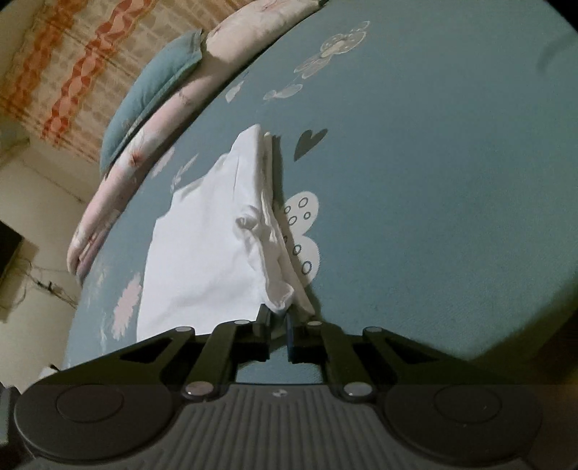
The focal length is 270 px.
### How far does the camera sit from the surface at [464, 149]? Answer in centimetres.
12.9

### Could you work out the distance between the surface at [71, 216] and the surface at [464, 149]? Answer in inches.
113.2

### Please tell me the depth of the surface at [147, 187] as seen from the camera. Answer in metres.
0.848

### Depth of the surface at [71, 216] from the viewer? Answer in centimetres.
202.1

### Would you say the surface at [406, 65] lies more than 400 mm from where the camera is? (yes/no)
No

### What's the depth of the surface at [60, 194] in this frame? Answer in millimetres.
2013

